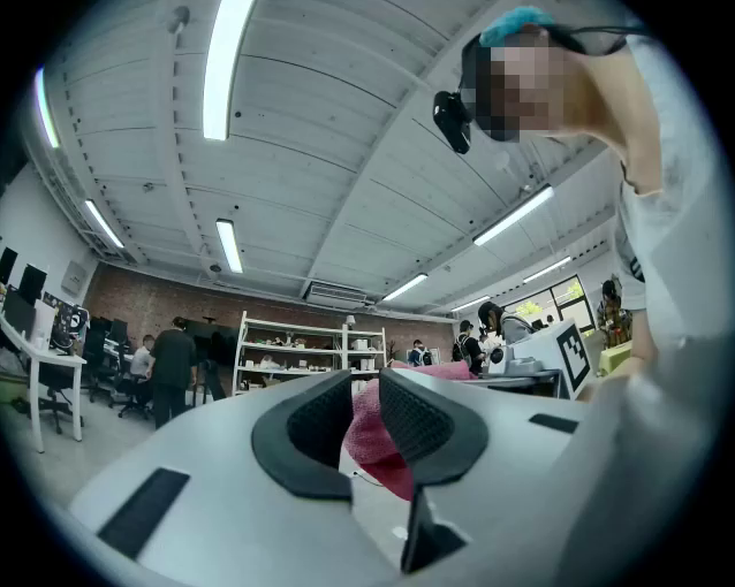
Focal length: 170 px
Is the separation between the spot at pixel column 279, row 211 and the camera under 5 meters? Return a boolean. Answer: true
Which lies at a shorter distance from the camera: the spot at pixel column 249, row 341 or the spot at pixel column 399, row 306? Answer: the spot at pixel column 249, row 341
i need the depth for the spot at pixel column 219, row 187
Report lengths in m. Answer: 1.49 meters
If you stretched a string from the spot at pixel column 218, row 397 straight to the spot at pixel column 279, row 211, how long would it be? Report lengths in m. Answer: 2.64 meters
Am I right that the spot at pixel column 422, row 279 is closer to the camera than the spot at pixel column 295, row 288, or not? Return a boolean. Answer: true
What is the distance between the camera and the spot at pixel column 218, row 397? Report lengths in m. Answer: 1.68 meters
